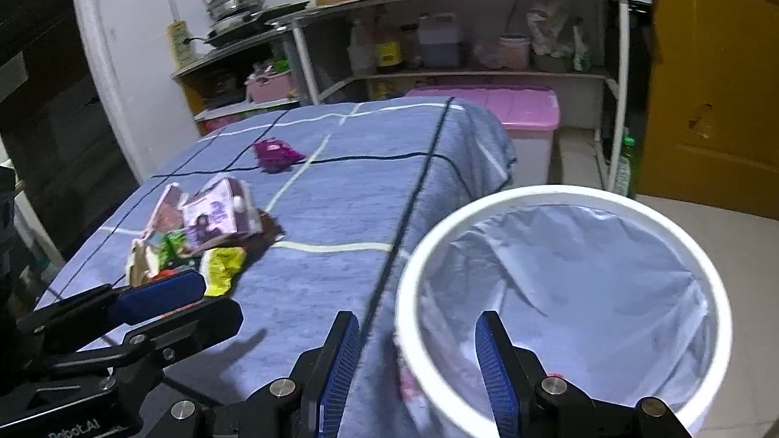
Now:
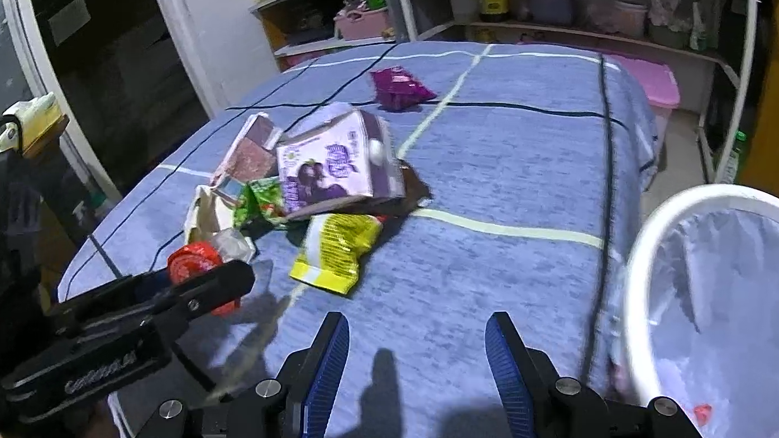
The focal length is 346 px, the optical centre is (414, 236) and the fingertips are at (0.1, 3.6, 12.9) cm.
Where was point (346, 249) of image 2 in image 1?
[222, 269]
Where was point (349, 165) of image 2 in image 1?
[223, 214]
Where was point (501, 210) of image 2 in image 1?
[327, 235]
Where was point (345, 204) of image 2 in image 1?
[222, 240]
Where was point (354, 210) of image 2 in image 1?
[228, 244]
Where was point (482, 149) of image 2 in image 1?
[325, 195]
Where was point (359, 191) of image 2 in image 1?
[229, 230]
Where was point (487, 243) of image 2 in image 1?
[315, 259]
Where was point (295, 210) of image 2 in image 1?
[195, 248]
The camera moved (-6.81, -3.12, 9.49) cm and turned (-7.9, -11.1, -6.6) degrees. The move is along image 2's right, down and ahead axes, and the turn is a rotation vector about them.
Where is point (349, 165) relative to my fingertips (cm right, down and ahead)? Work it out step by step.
In image 1: (223, 214)
Lens distortion: too large to triangulate
Depth by eye ≈ 18.2 cm
Right of the camera = (x - centre x) × depth / focal length = (349 - 414) × 18.2 / 346 = -3.4 cm
Down from the camera = (y - centre y) × depth / focal length = (165 - 236) × 18.2 / 346 = -3.7 cm
From the fingertips = (right, down, depth) - fingertips = (-3.4, -3.7, 18.2) - (0.1, 3.6, 12.9) = (-3.5, -7.3, 5.3) cm
Would closing now pinch that exact spot? no
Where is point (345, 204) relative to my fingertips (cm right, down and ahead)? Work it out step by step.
In image 1: (222, 240)
Lens distortion: too large to triangulate
Depth by eye ≈ 18.7 cm
Right of the camera = (x - centre x) × depth / focal length = (345 - 414) × 18.7 / 346 = -3.7 cm
Down from the camera = (y - centre y) × depth / focal length = (204 - 236) × 18.7 / 346 = -1.7 cm
From the fingertips = (right, down, depth) - fingertips = (-3.7, -1.7, 18.7) - (0.1, 3.6, 12.9) = (-3.8, -5.3, 5.8) cm
Would closing now pinch that exact spot? no
